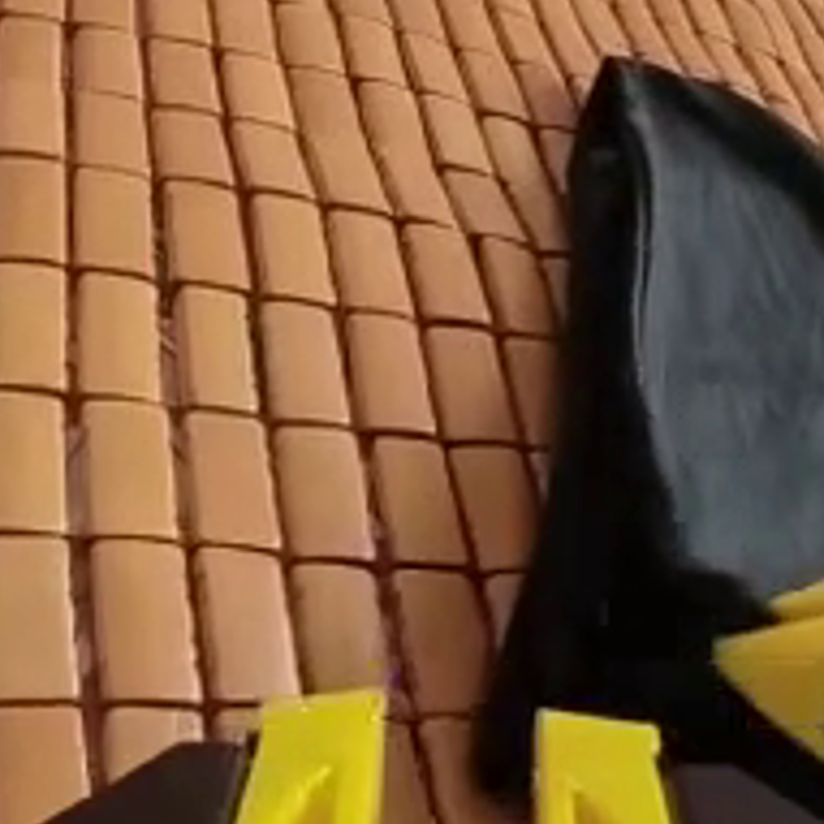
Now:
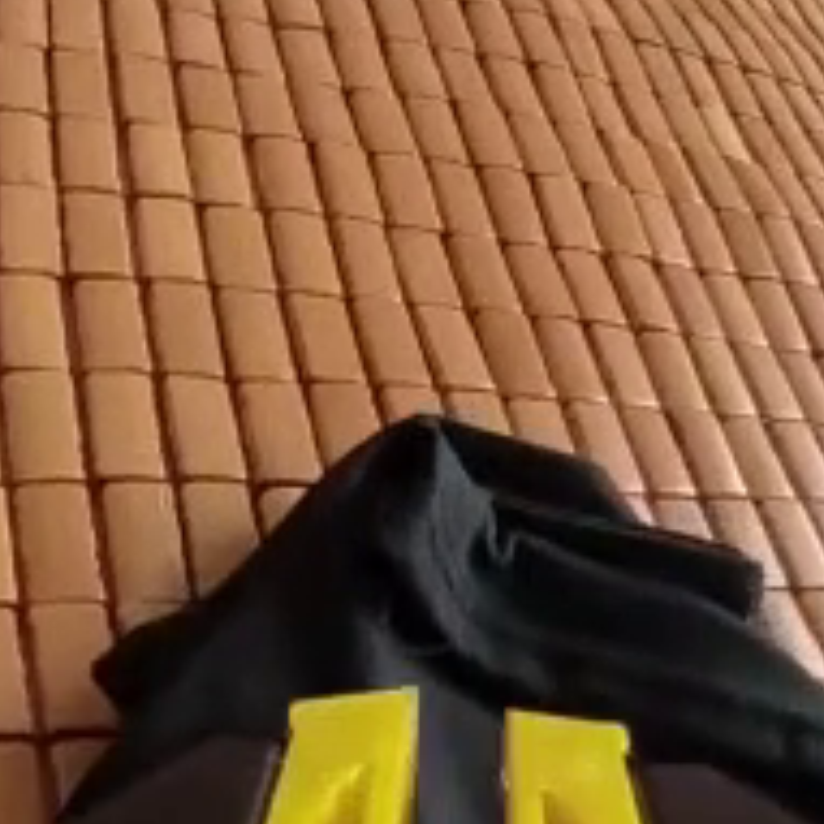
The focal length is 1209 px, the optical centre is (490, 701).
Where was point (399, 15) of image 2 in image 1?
out of view
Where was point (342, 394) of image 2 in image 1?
[542, 81]
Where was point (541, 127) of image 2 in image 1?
out of view
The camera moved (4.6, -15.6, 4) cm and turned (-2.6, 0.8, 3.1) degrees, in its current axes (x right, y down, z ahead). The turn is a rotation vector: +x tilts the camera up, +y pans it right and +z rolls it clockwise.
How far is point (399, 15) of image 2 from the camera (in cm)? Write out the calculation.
Same point in image 1: out of view, so can't triangulate
Estimated depth ≈ 48.1 cm
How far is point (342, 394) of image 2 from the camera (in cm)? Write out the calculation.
Same point in image 1: (542, 81)
Lens distortion: too large to triangulate
Estimated depth ≈ 37.1 cm
